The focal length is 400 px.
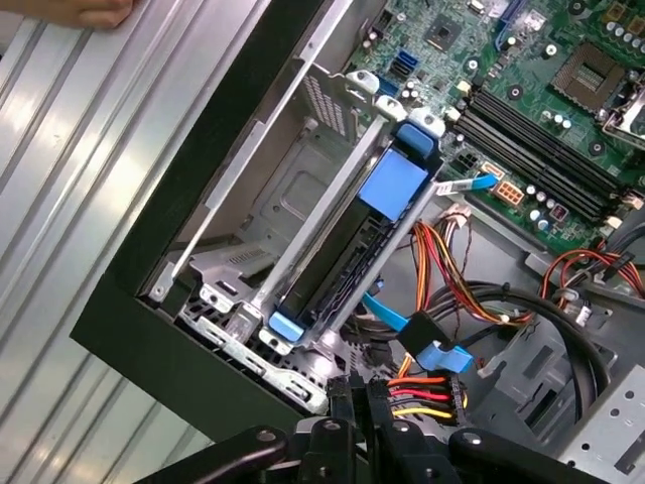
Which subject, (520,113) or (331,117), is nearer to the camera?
(331,117)

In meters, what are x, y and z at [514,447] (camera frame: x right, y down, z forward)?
(0.050, 0.052, 0.102)

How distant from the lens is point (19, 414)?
1.268ft

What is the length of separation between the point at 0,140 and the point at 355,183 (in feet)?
1.197

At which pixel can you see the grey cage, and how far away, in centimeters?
[303,197], 34.2 centimeters

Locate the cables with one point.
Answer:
[428,396]

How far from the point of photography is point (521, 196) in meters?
0.301

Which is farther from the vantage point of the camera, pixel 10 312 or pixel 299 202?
pixel 10 312

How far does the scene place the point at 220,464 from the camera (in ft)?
0.305

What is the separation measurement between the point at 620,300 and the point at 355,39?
25.8cm

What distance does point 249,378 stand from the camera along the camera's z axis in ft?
0.591

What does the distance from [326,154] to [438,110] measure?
0.097 m

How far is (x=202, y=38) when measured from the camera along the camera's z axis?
34.3 centimetres

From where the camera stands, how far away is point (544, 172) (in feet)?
0.994

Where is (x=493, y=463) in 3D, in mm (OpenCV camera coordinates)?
(43, 54, 99)

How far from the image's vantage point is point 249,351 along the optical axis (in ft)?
0.601

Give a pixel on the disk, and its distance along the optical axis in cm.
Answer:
[338, 264], 19.1 cm

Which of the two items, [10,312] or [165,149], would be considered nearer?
[165,149]

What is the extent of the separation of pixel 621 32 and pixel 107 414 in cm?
54.3

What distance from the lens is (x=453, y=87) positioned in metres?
0.310
